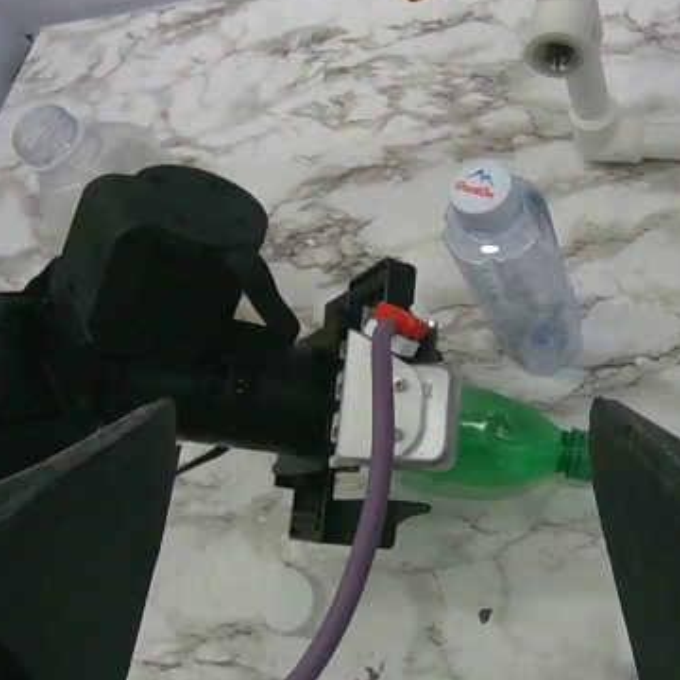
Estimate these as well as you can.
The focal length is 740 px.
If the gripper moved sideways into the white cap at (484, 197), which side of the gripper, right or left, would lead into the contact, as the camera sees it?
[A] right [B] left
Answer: A
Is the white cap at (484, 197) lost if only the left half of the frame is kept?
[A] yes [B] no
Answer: A
